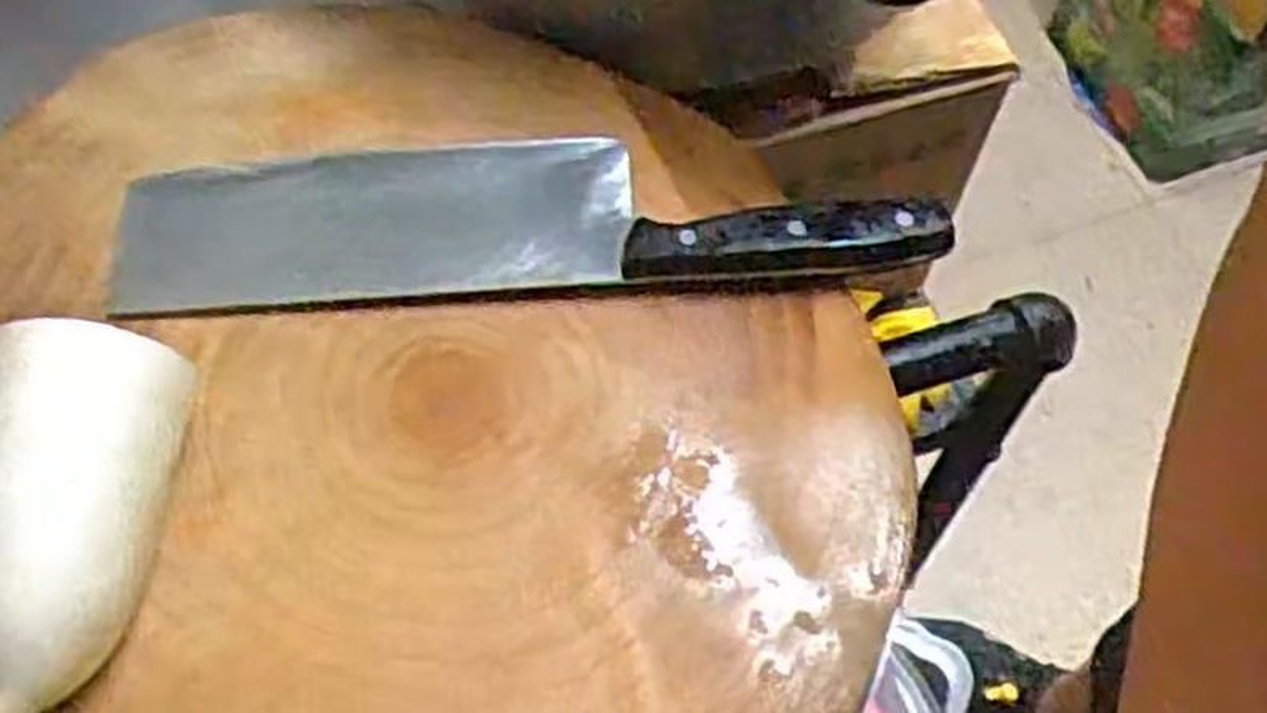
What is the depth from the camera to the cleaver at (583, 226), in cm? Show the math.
Opposite edges: (113, 253), (945, 206)
True span across the view ~ 32.6 cm
Apparent span = sqrt((945 - 113)**2 + (253 - 206)**2) = 833 px
Focal length ~ 1260 px
Distance = focal length * true span / apparent span = 1260 * 32.6 / 833 = 49.3 cm
